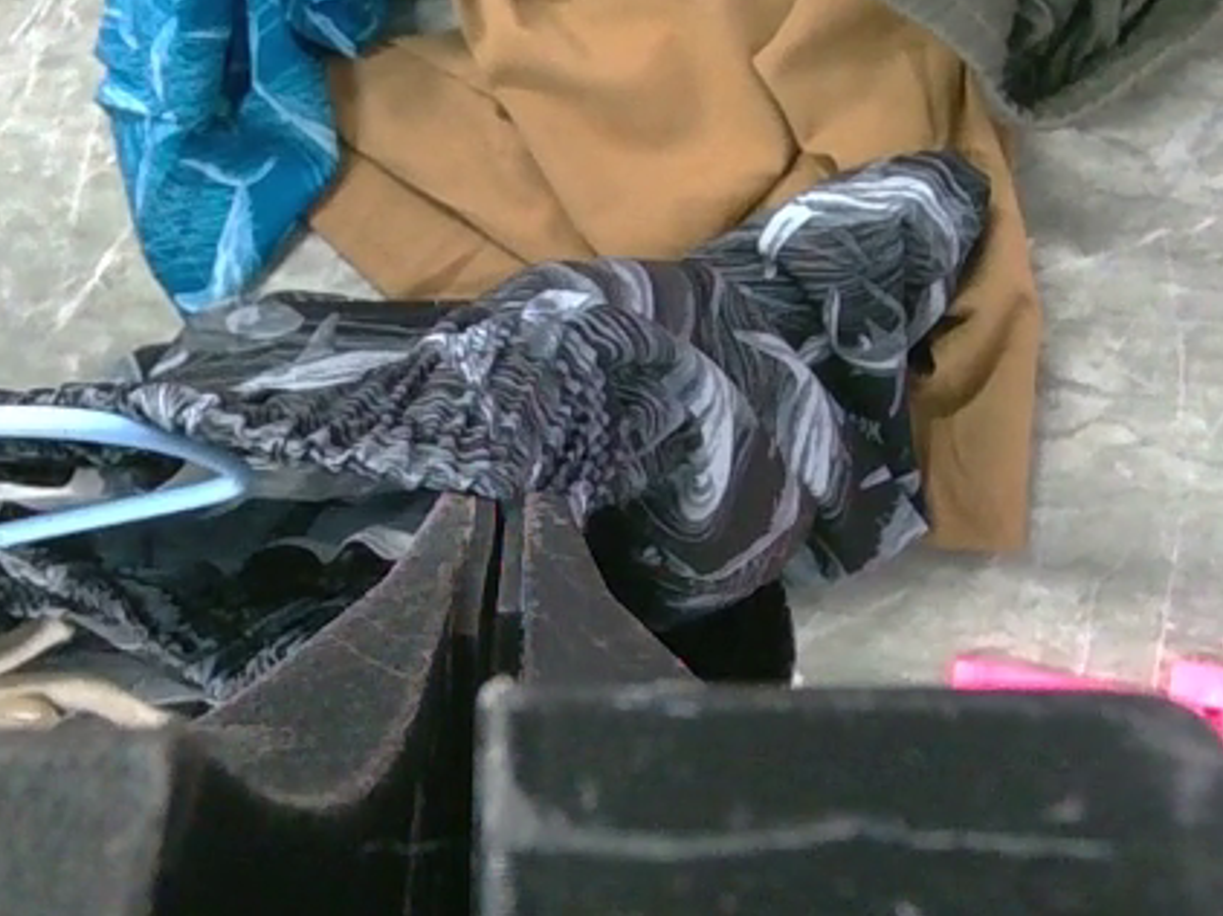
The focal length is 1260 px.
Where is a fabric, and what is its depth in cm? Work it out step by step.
Position in the image: (670, 73)
Opposite edges: (337, 113), (983, 113)
Size in the image = 983 − 337 = 646 px
True size ≈ 26.6 cm
Depth = focal length × true size ÷ size in the image = 1260 × 26.6 ÷ 646 = 51.9 cm
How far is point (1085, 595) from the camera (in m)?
0.427
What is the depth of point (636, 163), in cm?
49.0
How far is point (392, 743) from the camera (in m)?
0.075
